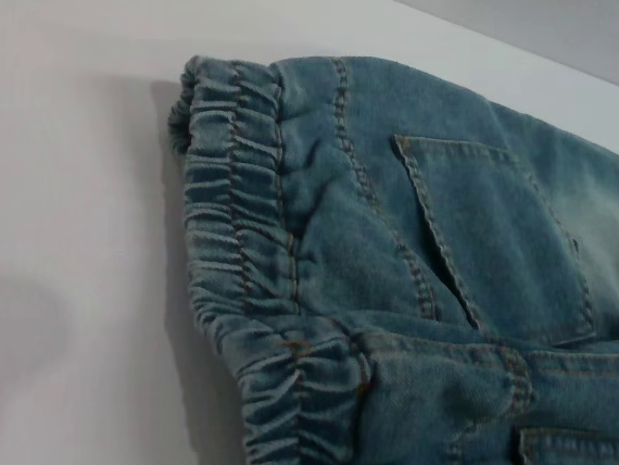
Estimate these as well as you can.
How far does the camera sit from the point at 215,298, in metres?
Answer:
Depth: 0.219 m.
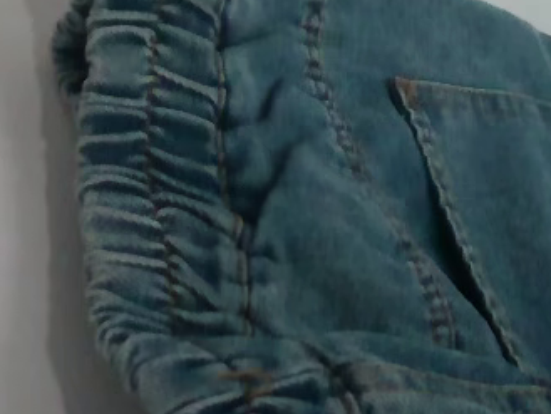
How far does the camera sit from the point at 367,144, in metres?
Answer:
Depth: 0.311 m.
